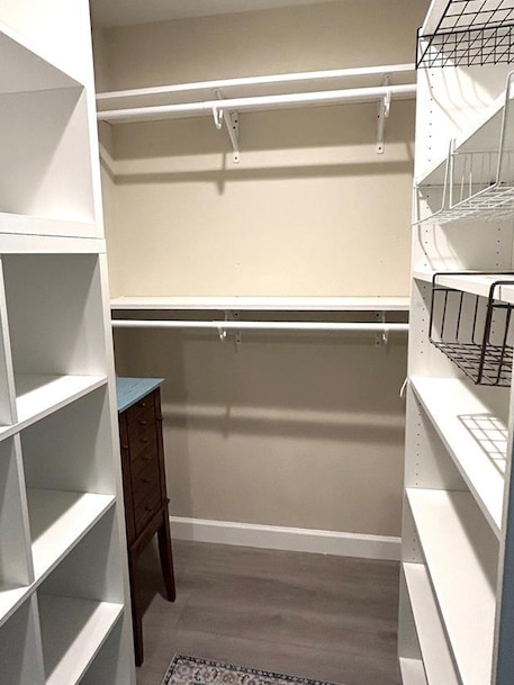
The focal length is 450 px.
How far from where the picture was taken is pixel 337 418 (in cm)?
217

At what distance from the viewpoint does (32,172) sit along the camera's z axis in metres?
1.28

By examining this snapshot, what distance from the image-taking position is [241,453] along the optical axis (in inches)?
90.8

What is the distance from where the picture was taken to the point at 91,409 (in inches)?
53.6

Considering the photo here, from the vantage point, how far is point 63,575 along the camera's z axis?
4.80 ft

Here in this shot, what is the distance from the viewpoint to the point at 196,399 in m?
2.29

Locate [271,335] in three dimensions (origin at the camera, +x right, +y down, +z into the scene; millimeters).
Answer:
(71, -37, 2146)

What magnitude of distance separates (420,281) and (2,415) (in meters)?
1.25

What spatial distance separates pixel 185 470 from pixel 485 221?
1809 millimetres

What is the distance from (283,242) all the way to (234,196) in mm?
315

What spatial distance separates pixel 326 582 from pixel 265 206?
1.75m

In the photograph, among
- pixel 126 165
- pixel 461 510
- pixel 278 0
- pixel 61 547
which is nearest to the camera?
pixel 61 547

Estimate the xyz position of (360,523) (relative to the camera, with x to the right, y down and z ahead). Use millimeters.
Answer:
(514, 891, 2260)

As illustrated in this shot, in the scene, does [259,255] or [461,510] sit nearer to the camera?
[461,510]

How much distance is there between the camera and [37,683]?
1.05 meters

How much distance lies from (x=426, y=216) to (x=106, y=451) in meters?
1.25

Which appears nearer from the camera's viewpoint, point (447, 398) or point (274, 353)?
point (447, 398)

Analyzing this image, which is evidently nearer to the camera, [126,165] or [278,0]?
[278,0]

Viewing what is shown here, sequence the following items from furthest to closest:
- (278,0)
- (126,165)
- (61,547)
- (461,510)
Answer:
1. (126,165)
2. (278,0)
3. (461,510)
4. (61,547)

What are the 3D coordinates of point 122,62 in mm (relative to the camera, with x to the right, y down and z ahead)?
(-627, -1306, 2037)

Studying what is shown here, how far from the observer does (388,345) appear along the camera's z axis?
6.73ft

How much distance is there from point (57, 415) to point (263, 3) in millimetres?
1822

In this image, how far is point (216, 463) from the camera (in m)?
2.34
